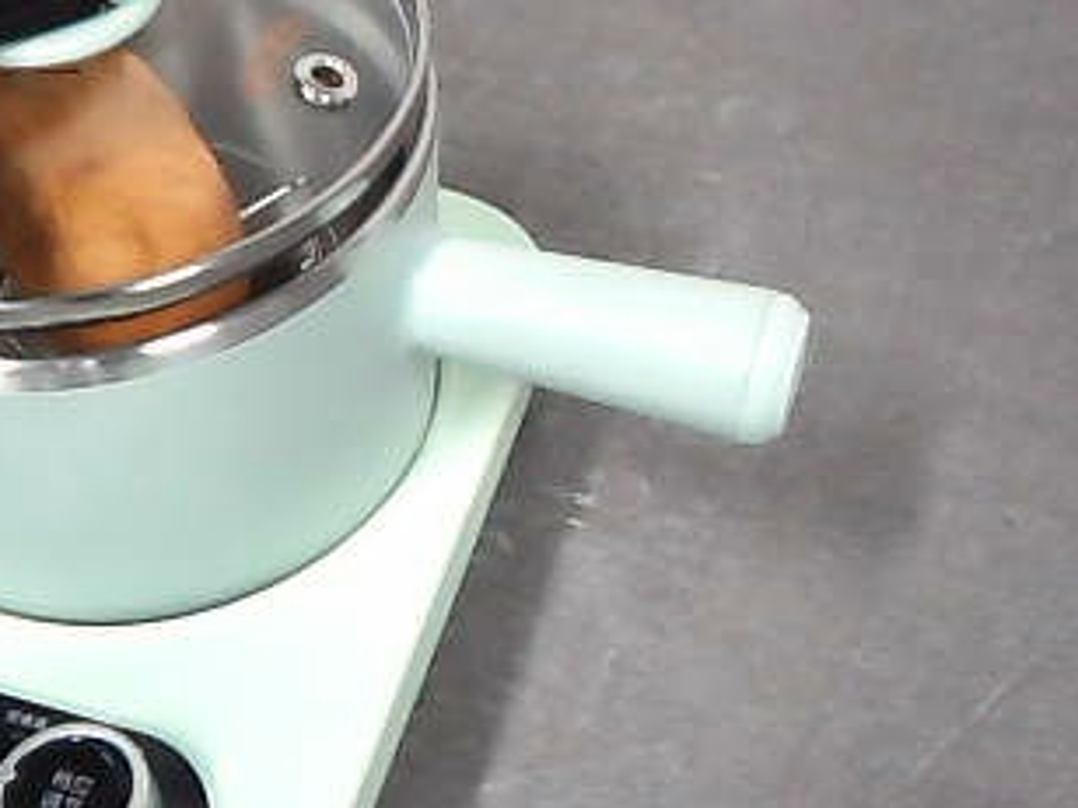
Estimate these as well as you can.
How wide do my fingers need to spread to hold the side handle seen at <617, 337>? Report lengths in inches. 1.1 inches.
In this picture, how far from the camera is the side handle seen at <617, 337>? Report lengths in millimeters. 325 millimeters.
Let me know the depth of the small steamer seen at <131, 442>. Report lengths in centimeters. 31.6 centimeters.
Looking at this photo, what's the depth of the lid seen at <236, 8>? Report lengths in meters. 0.367 meters.
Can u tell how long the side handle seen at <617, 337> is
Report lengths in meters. 0.083 meters.
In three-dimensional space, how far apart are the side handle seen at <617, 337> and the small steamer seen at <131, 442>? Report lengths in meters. 0.102 meters.
